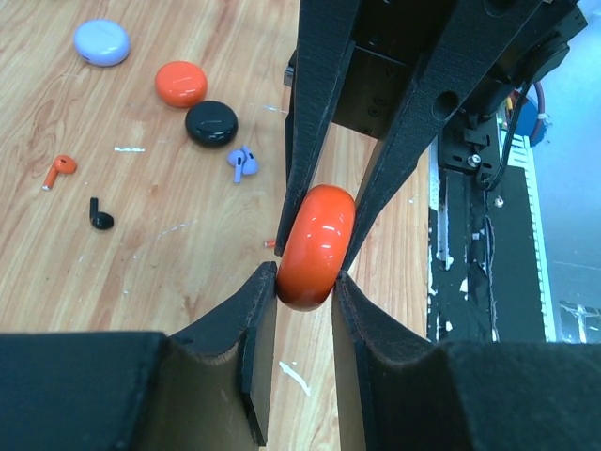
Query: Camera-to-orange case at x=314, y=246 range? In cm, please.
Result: 12.0 cm.
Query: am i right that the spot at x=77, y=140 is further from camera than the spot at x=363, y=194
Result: Yes.
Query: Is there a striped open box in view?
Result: No.
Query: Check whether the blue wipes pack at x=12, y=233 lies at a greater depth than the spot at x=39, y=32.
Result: Not in this picture.
